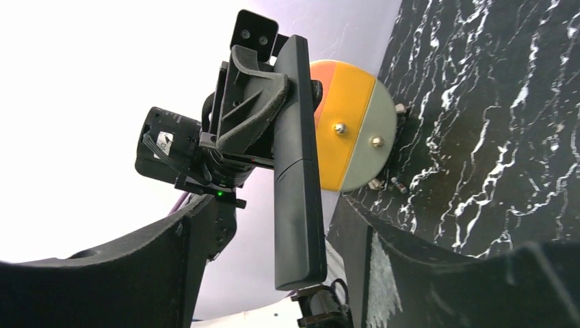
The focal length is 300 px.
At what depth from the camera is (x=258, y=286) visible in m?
0.761

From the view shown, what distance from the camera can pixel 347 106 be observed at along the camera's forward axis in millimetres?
526

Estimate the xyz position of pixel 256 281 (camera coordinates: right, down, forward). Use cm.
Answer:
(-8.6, 29.2, 75.7)

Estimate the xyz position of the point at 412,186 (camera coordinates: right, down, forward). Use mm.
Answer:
(210, 33, 511)

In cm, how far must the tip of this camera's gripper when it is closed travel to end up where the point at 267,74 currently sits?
8.8

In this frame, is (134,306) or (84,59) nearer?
(134,306)

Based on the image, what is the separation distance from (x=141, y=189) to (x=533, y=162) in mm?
685

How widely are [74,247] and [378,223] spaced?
0.747 metres

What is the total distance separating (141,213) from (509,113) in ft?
2.291

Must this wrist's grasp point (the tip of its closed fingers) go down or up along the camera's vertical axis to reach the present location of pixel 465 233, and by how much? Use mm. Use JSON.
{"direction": "down", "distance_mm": 71}

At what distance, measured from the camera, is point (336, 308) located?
1.427 ft

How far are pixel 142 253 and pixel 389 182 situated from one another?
1.793 ft

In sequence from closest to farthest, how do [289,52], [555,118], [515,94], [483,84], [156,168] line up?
1. [289,52]
2. [156,168]
3. [555,118]
4. [515,94]
5. [483,84]

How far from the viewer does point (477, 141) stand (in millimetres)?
413

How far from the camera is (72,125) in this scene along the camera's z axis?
0.597 metres

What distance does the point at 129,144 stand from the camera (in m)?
0.631

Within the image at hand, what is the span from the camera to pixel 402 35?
67.5 centimetres

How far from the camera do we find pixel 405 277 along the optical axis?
0.211 feet

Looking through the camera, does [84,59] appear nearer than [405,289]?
No

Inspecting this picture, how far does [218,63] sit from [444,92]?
0.456 metres

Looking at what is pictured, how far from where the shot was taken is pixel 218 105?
0.819 feet

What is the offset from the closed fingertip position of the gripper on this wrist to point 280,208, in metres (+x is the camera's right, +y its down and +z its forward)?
(0.003, 0.003, 0.002)

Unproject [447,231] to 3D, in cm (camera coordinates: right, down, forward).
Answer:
(22.3, 9.1, 41.9)

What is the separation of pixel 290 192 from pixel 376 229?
0.191 feet

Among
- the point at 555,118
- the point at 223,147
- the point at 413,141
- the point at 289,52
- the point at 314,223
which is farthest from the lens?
the point at 413,141

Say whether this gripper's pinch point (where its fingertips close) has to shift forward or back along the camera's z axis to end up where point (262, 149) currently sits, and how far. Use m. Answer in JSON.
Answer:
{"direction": "forward", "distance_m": 0.078}

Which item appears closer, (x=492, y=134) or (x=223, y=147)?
(x=223, y=147)
